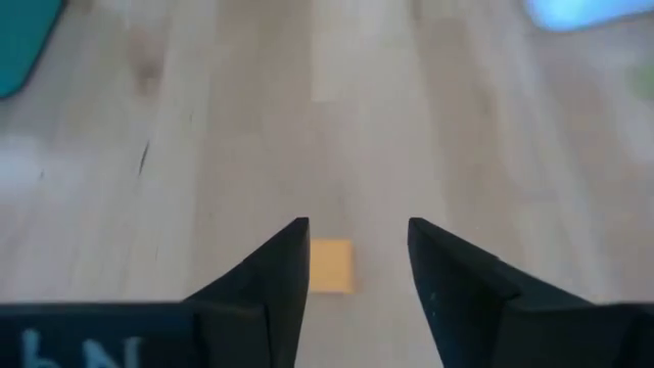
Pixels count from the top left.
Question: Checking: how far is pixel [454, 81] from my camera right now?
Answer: 278 millimeters

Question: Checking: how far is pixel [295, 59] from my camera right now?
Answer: 300 millimeters

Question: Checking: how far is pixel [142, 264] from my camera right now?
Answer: 237 millimeters

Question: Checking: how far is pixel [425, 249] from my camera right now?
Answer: 89 millimeters

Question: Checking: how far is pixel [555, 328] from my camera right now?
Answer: 47 millimeters

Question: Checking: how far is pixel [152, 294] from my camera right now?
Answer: 228 millimeters

